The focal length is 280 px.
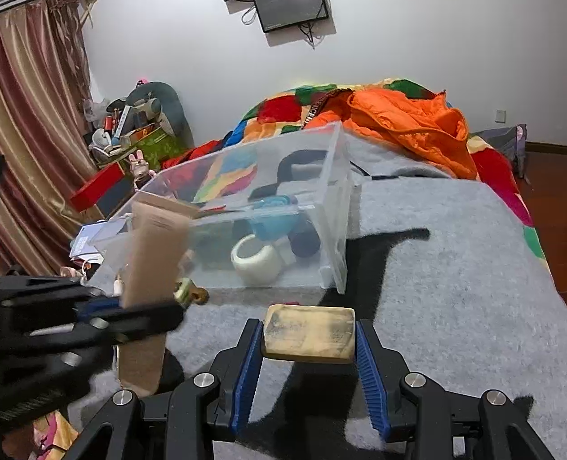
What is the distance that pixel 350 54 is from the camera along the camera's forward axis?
1.42m

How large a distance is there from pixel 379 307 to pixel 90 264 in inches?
35.16

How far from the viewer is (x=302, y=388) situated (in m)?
0.14

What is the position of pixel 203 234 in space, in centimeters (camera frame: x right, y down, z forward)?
(-5.7, 0.2, 19.3)

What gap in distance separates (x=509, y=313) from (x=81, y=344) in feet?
0.78

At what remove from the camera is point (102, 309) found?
0.12 m

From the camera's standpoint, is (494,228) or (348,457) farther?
(494,228)

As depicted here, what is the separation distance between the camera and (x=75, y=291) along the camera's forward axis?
131 mm

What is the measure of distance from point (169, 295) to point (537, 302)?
23.8 cm

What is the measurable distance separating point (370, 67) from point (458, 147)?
1.35 m

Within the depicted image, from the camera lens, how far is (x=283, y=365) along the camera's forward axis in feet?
0.52

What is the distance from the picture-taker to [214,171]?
345 millimetres

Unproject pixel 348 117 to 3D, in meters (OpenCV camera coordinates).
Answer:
(0.138, -0.252, 0.568)

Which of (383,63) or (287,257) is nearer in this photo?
(287,257)

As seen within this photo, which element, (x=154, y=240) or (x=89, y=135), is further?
(x=89, y=135)

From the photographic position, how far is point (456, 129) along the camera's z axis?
474 mm

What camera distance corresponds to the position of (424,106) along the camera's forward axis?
0.62 meters
